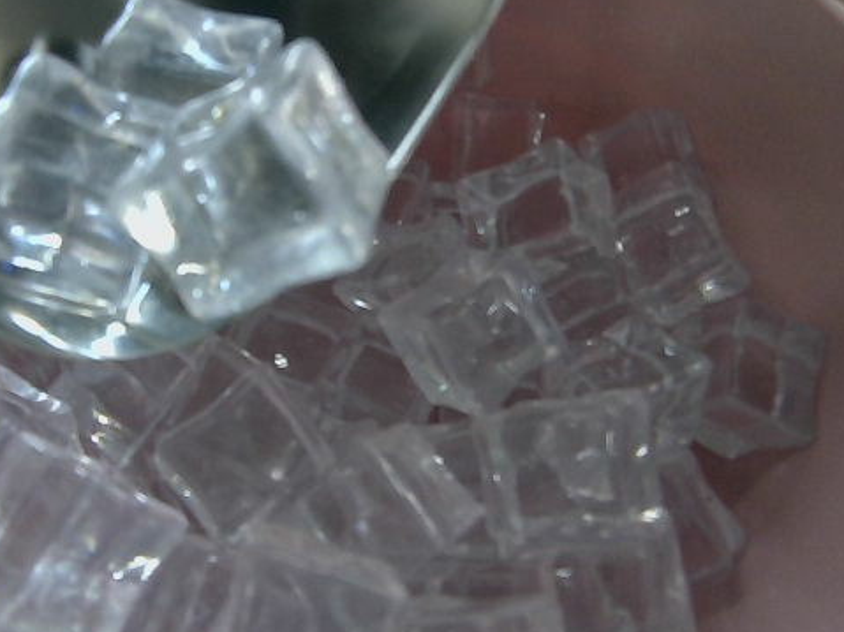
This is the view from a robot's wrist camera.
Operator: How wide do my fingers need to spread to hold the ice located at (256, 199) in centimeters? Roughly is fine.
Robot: 4 cm.
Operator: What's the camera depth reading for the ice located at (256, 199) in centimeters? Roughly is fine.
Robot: 13 cm.
